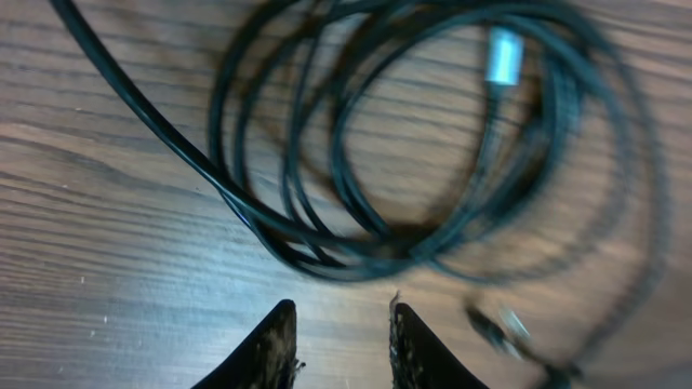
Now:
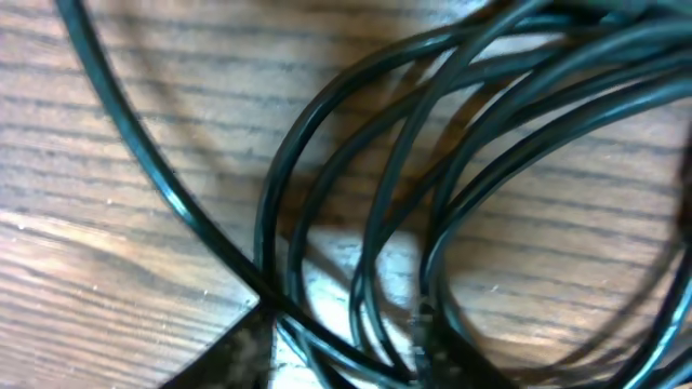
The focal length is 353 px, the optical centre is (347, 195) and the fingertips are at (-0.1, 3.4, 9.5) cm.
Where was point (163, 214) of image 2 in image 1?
[127, 119]
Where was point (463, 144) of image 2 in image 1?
[343, 60]
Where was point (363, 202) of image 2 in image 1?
[281, 105]
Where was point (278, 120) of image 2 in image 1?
[216, 43]
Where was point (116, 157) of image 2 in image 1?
[85, 71]
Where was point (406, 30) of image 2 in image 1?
out of view
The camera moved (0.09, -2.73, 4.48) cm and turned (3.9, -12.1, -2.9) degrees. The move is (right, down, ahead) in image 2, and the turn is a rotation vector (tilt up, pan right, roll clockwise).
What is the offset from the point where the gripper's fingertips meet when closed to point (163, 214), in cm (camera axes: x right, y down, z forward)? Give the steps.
Match in image 1: (127, 119)
Lens distortion: small
With the camera's turn undone = (127, 119) rotated by (-3.9, 12.1, 2.9) degrees = (225, 142)
Parallax in y = 142 - 214 = -72 px
Pixels from centre = 142 - 195 = -53 px
Depth = (focal length * move down - pixels from centre * move ahead) / parallax = (353 * (-2.73) - (-53) * 4.48) / (-72) = (-963.69 - (-237.44)) / (-72) = -726.25 / (-72) = 10.1 cm
Right of the camera = (x - centre x) * depth / focal length = (163 - 347) * 10.1 / 353 = -5.3 cm
Down from the camera = (y - centre y) * depth / focal length = (214 - 195) * 10.1 / 353 = 0.5 cm
Offset = (right, down, depth) - fingertips = (-5.3, 0.5, 10.1) - (-0.1, 3.4, 9.5) = (-5.2, -2.9, 0.6) cm
If I closed now, would that point be between the fingertips? no
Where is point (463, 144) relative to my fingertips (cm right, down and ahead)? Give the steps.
Match in image 1: (343, 60)
Lens distortion: small
With the camera's turn undone = (343, 60) rotated by (-3.9, 12.1, 2.9) degrees = (424, 86)
Parallax in y = 86 - 144 = -58 px
Pixels from centre = 86 - 195 = -109 px
Depth = (focal length * move down - pixels from centre * move ahead) / parallax = (353 * (-2.73) - (-109) * 4.48) / (-58) = (-963.69 - (-488.32)) / (-58) = -475.37 / (-58) = 8.2 cm
Right of the camera = (x - centre x) * depth / focal length = (463 - 347) * 8.2 / 353 = 2.7 cm
Down from the camera = (y - centre y) * depth / focal length = (144 - 195) * 8.2 / 353 = -1.2 cm
Offset = (right, down, depth) - fingertips = (2.7, -1.2, 8.2) - (-0.1, 3.4, 9.5) = (2.8, -4.6, -1.3) cm
If I closed now, would that point be between the fingertips? no
